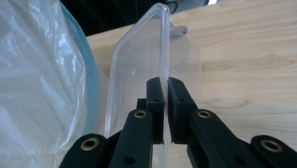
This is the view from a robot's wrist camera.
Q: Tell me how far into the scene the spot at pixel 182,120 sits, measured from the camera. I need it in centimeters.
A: 7.9 centimeters
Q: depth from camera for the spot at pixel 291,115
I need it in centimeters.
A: 16.2 centimeters
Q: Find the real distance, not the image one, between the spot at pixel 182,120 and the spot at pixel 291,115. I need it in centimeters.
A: 15.9 centimeters
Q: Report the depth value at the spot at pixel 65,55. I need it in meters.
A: 0.184 meters
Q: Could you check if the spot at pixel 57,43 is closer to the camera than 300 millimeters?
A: yes
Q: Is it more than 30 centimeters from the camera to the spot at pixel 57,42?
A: no
